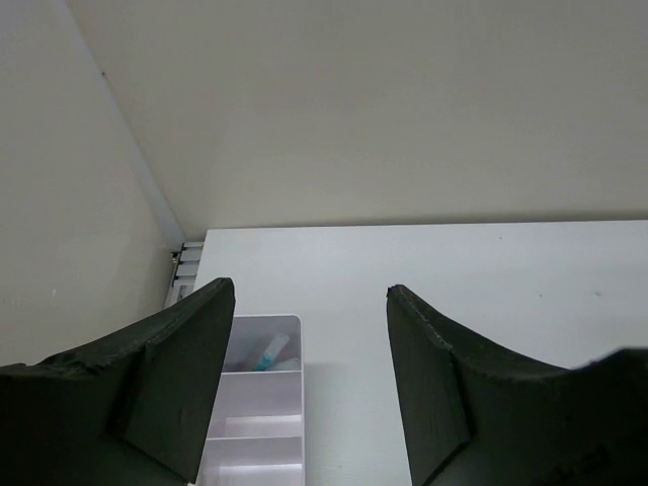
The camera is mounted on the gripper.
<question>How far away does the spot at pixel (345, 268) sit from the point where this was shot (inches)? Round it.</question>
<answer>Maybe 23 inches.</answer>
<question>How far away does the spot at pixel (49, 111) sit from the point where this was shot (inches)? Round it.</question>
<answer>Roughly 15 inches.</answer>
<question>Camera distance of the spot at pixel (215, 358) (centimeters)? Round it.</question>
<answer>About 13 centimeters from the camera.</answer>
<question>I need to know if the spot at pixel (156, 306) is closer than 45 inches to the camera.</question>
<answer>Yep</answer>
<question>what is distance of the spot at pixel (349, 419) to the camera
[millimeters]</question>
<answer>442 millimeters.</answer>
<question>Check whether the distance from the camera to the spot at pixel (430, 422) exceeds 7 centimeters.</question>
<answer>Yep</answer>
